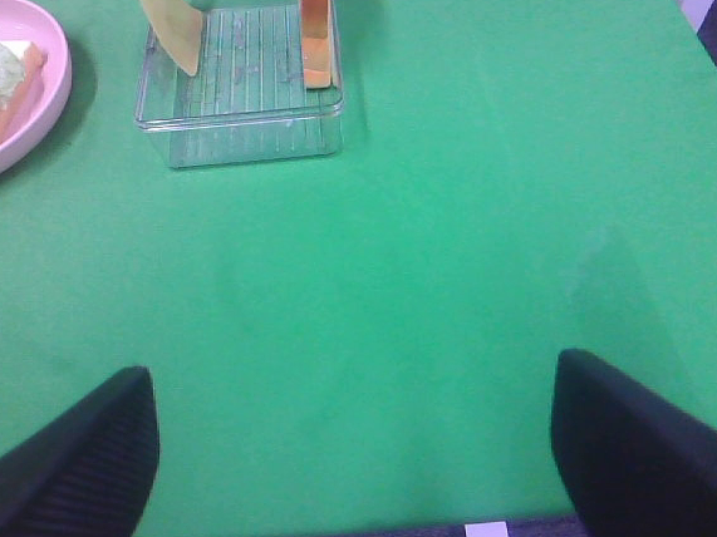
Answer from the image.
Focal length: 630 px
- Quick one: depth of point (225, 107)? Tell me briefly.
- Measured from the camera, point (225, 107) is 18.2in away.
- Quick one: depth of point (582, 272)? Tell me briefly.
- Measured from the camera, point (582, 272) is 14.9in away.
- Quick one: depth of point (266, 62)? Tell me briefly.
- Measured from the camera, point (266, 62) is 19.1in away.
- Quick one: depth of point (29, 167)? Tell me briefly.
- Measured from the camera, point (29, 167) is 17.2in away.
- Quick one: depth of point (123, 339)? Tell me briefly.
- Measured from the camera, point (123, 339) is 14.4in away.
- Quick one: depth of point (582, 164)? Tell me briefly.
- Measured from the camera, point (582, 164) is 16.6in away.
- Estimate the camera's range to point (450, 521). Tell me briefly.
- Looking through the camera, point (450, 521) is about 12.2in away.
